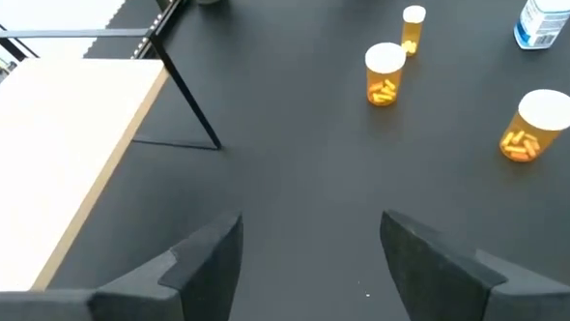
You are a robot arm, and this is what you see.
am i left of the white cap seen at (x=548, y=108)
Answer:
yes
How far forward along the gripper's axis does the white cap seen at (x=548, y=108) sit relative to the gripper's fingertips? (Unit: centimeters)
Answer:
Something like 19.9 centimeters.
